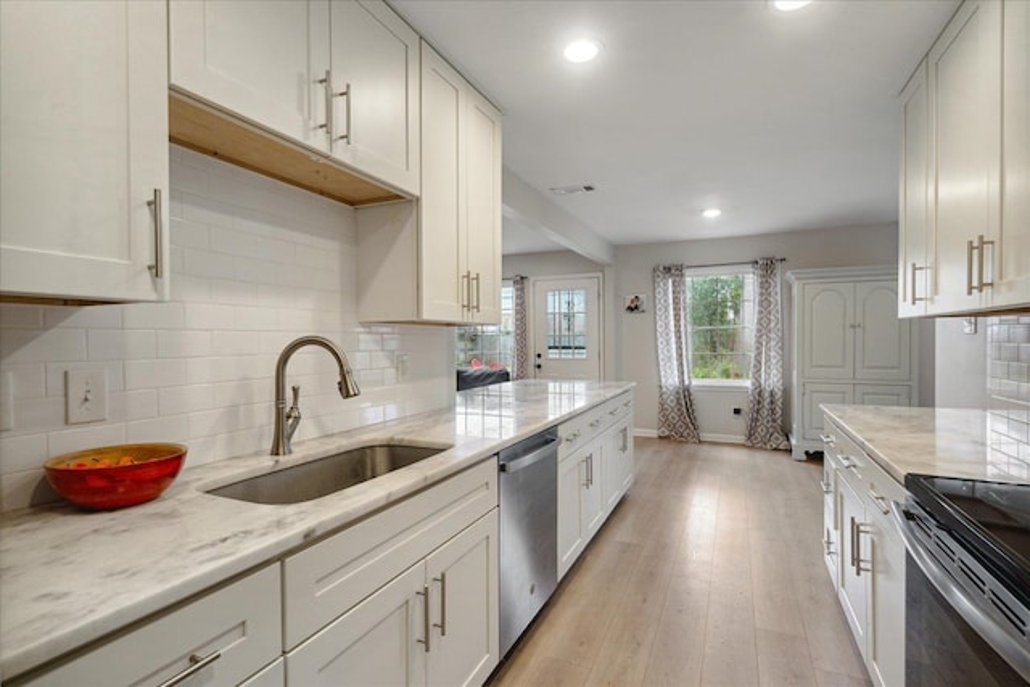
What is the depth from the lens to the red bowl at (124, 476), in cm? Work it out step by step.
Edge pixels: (45, 476), (186, 455)
Physical size parallel to the image plane ≈ 29.1 cm
Apparent size = √((186 − 45)² + (476 − 455)²) = 143 px
Focal length ≈ 500 px
Distance = focal length × physical size ÷ apparent size = 500 × 29.1 ÷ 143 = 101.7 cm
